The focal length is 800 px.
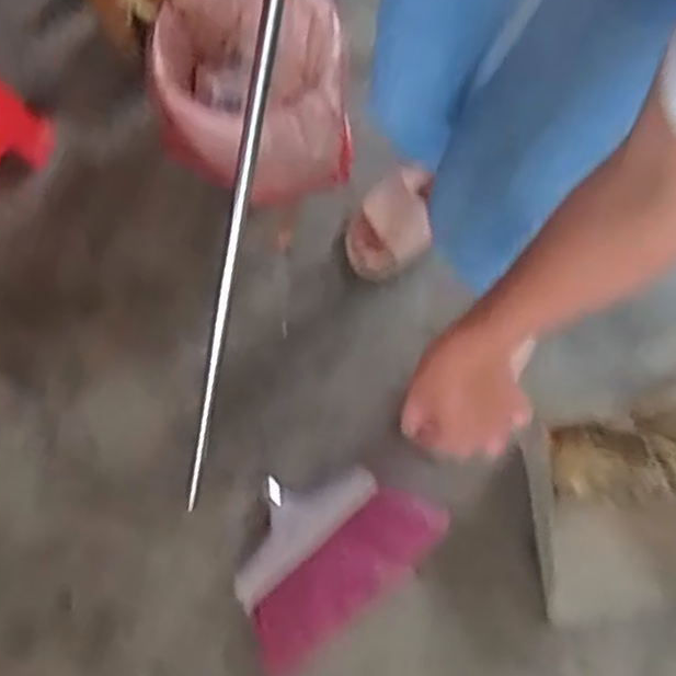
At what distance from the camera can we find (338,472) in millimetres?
1067

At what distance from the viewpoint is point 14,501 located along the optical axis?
41.78 inches

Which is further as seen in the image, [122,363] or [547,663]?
[122,363]

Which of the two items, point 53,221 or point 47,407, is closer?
point 47,407

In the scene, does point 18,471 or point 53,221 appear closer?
point 18,471

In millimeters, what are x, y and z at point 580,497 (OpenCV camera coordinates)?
(320, 213, 1065)

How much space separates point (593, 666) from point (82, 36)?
47.86 inches

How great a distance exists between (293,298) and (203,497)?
12.37 inches

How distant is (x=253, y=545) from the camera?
1.03m

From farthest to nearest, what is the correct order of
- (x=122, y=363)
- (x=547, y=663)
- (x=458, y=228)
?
(x=122, y=363) > (x=547, y=663) > (x=458, y=228)

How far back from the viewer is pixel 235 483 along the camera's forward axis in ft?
3.55

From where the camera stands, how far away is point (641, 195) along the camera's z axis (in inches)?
16.87

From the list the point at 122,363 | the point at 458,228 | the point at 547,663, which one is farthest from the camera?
the point at 122,363

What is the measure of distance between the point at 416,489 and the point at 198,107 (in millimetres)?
568

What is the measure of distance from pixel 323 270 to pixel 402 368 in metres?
0.19

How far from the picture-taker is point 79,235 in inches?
47.40

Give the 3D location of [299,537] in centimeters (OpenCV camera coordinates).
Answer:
(-5.0, 26.0, 102.7)

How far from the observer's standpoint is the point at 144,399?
1.10m

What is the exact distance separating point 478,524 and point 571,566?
130 millimetres

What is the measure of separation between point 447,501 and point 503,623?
0.17 metres

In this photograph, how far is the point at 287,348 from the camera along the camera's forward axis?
114.3 cm

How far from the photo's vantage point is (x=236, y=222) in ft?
2.73

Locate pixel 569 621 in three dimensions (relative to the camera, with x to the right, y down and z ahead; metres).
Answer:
(0.297, 0.366, 1.024)
